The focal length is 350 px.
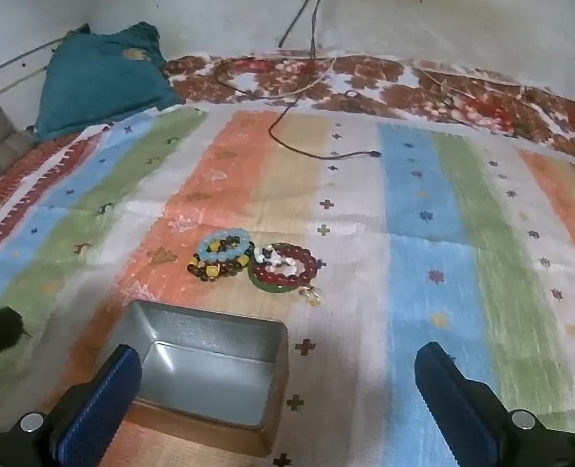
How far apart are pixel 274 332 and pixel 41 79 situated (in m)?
1.164

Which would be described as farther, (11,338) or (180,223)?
(180,223)

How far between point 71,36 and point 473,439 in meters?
1.392

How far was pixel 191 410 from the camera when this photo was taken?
0.841ft

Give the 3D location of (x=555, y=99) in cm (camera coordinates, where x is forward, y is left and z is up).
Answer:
(79.1, -84.6, 44.3)

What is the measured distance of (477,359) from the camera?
287 millimetres

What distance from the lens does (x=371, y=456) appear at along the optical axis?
0.222 m

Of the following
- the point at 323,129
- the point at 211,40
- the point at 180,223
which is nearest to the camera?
the point at 180,223

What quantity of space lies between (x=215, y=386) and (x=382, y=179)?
39.7 centimetres

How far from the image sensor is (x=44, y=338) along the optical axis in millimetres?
297

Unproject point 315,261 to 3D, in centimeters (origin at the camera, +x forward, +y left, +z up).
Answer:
(39.6, -3.3, -3.2)

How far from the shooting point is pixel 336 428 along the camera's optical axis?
244 millimetres

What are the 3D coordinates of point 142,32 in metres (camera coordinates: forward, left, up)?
(0.986, 0.498, 0.709)

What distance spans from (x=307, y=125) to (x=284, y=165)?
0.167m

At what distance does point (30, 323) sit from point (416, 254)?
1.539 feet

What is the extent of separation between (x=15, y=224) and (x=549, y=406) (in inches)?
31.06

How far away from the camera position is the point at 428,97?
80.6cm

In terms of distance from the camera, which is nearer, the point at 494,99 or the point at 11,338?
the point at 11,338

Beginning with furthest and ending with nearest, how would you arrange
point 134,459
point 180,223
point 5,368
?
1. point 180,223
2. point 5,368
3. point 134,459

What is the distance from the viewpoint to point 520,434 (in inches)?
2.22

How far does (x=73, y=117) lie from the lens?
2.429ft

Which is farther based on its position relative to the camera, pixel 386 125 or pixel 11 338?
pixel 386 125

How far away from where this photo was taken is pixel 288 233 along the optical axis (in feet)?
1.426
